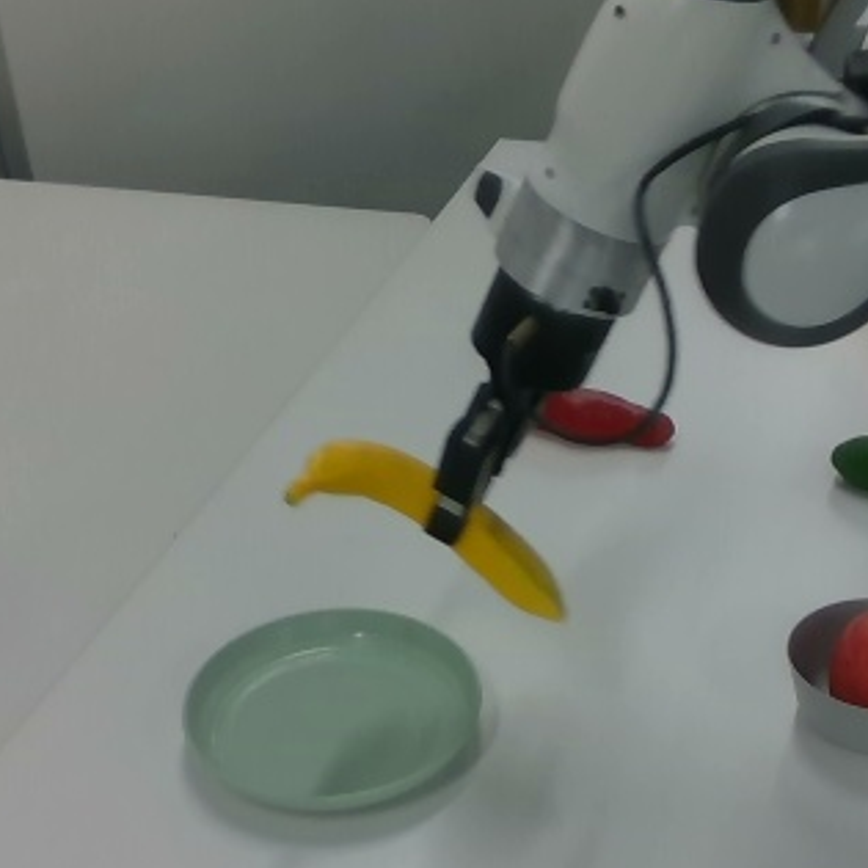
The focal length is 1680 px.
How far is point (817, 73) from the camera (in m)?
0.865
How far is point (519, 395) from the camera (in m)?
0.959
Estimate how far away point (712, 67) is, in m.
0.837
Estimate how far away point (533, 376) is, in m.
0.947
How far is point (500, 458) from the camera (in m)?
0.993
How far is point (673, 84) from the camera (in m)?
0.839
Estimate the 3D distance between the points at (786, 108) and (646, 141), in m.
0.072
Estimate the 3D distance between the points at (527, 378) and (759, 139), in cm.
18.9
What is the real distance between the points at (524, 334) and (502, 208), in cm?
7.2
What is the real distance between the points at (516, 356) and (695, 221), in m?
0.122
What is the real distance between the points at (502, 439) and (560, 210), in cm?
15.2
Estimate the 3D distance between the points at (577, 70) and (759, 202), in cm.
14.0
